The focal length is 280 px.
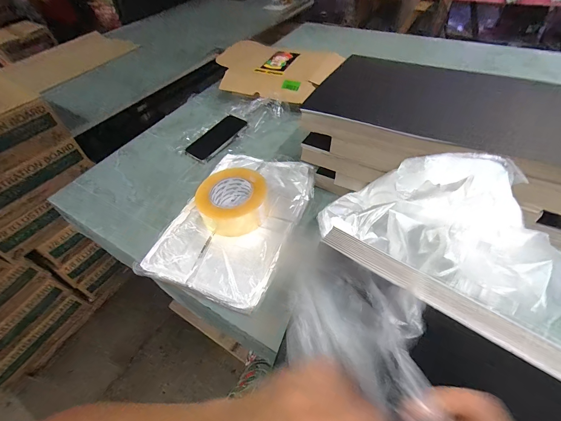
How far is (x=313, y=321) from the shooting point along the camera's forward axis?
261mm

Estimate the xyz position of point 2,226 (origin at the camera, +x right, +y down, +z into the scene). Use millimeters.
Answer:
(-959, 57, 980)

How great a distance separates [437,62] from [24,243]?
1621mm

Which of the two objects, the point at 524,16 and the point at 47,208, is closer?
the point at 47,208

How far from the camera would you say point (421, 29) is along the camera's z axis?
1.792 m

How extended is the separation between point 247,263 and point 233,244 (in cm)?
5.2

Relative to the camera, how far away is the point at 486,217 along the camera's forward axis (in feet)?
1.266

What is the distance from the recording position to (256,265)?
1.560ft

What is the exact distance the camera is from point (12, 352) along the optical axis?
1166 mm

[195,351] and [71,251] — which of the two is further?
[195,351]

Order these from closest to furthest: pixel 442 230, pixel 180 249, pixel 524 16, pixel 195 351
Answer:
1. pixel 442 230
2. pixel 180 249
3. pixel 195 351
4. pixel 524 16

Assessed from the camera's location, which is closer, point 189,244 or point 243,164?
point 189,244

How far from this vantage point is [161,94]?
1.465m

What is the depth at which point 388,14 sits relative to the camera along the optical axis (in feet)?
6.279

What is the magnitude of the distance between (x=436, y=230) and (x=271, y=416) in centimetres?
30.1

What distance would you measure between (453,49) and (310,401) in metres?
1.256

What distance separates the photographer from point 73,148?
1.024 m

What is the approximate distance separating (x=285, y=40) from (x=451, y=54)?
64.4cm

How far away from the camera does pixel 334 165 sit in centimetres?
54.7

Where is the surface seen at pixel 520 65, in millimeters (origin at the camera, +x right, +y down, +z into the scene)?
(760, -460, 900)

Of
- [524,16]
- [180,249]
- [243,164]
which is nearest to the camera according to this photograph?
[180,249]

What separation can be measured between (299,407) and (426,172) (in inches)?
13.41

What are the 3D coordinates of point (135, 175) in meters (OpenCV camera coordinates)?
(-0.368, -0.088, 0.720)
